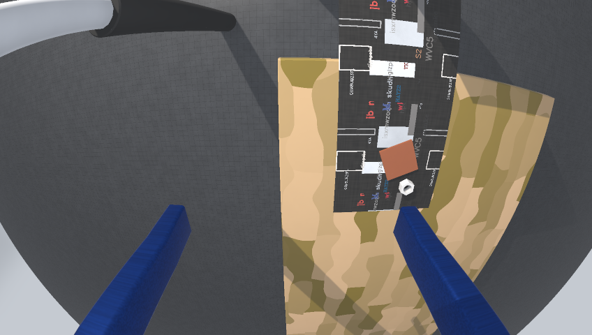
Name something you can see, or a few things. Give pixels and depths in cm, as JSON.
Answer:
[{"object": "tile", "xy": [398, 160], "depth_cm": 43.9}, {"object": "nut", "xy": [408, 189], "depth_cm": 46.7}]

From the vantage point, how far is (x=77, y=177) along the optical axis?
145.4cm

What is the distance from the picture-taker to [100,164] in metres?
1.40

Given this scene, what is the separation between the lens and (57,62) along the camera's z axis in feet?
3.43

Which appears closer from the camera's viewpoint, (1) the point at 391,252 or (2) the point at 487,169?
(2) the point at 487,169

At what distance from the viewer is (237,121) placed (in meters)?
1.26

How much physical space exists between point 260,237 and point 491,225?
4.480 ft

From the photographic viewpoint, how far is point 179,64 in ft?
3.66

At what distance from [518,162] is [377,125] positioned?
0.38 meters

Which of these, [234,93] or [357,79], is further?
[234,93]

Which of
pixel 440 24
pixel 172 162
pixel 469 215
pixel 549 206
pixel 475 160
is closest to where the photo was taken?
pixel 440 24

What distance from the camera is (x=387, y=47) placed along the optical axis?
13.82 inches

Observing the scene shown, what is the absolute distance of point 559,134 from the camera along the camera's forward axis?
120.3cm

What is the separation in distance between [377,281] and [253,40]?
106.7 centimetres

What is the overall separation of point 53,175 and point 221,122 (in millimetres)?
1639

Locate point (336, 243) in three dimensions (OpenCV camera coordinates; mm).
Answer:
(88, 167, 545)

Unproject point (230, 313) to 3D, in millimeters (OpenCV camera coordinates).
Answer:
(-633, 1403, 2161)

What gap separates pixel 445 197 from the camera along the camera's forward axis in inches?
19.05
